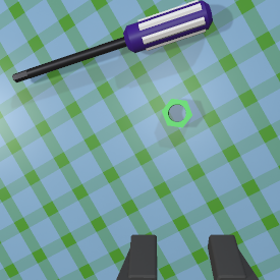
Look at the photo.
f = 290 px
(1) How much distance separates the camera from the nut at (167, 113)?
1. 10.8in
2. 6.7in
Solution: 2
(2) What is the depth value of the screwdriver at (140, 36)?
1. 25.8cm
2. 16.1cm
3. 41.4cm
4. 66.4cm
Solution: 2
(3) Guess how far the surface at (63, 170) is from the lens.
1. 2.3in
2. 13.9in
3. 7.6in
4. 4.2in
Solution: 3
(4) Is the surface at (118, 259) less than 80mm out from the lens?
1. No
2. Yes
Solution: 1
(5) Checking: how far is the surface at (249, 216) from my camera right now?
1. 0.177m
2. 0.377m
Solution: 1
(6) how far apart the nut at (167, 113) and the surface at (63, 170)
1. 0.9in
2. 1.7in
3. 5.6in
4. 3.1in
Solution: 4
